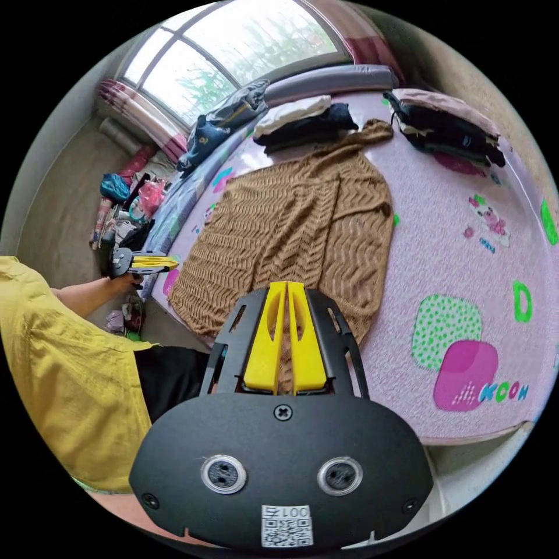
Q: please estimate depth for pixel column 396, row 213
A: Approx. 0.262 m.
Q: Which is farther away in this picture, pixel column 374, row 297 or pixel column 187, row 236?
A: Pixel column 187, row 236.
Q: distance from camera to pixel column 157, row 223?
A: Approx. 0.870 m.
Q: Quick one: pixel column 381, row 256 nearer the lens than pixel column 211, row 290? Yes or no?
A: Yes.
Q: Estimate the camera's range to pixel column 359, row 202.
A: Approx. 0.304 m.
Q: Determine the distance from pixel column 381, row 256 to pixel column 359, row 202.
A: Approx. 0.137 m.
